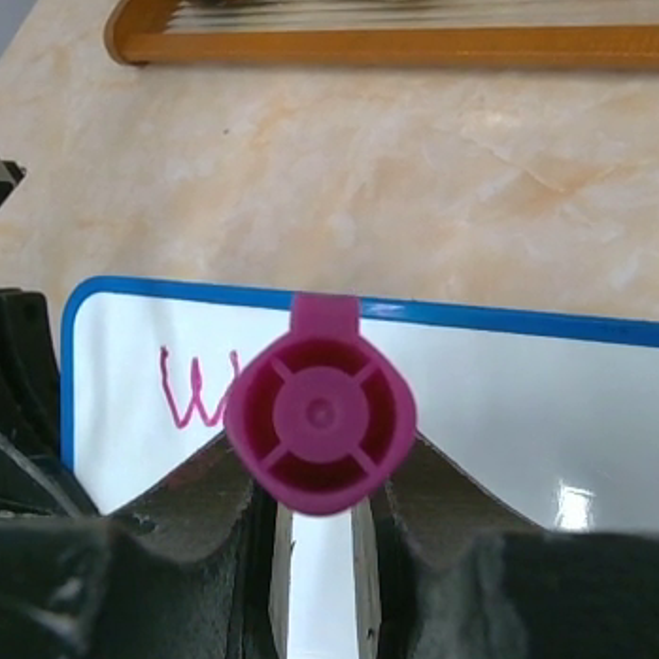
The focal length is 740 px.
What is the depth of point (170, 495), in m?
0.085
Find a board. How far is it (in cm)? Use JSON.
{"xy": [612, 427], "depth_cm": 17.3}
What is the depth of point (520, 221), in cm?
36.4
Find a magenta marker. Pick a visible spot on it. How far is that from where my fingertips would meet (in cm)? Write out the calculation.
Where the fingertips would meet: at (328, 382), depth ~ 14.9 cm
Magenta marker: at (320, 423), depth ~ 7.0 cm
Forward = object depth - fingertip depth = 7.0 - 14.9 = -7.9 cm
Right of the fingertips ~ 0.1 cm
Down from the fingertips ~ -0.7 cm
Total distance = sqrt(forward**2 + right**2 + down**2) = sqrt((-7.9)**2 + 0.1**2 + (-0.7)**2) = 7.9 cm
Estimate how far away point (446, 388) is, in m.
0.193
